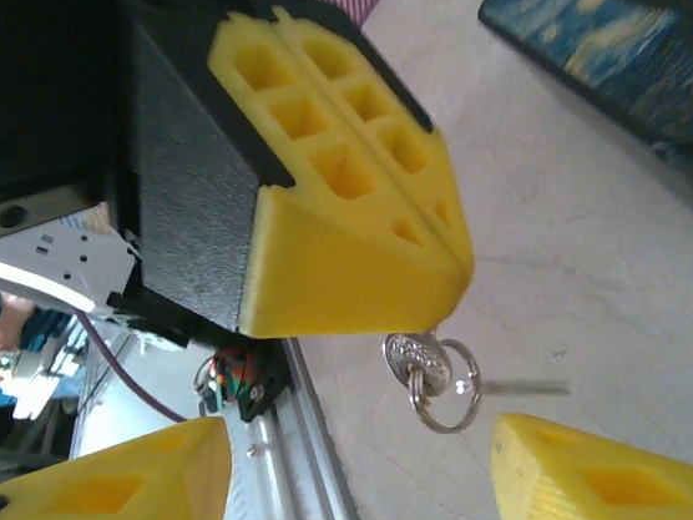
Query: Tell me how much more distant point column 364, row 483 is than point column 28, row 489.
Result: 25.8 centimeters
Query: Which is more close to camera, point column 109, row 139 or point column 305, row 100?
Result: point column 305, row 100
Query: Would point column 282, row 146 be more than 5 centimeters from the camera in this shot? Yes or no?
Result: yes
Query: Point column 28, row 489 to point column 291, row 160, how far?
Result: 5.9 centimeters
